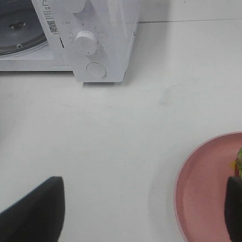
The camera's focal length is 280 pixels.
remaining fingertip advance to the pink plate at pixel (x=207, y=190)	0.217 m
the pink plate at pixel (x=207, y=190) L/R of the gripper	right
